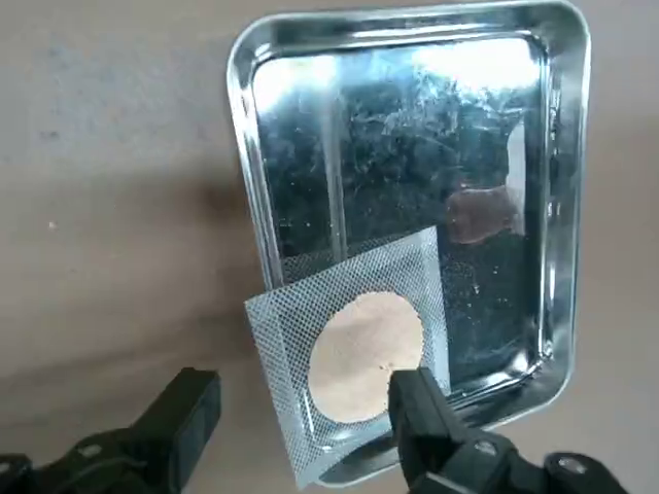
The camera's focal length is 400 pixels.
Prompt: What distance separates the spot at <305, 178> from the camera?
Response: Estimated at 21cm.

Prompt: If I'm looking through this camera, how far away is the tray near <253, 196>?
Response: It's 20cm away.

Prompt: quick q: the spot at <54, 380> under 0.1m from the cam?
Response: no

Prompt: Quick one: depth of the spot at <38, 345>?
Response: Maybe 19cm.

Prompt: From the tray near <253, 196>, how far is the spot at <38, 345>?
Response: Just about 13cm.

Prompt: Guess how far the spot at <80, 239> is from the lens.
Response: It's roughly 19cm from the lens.

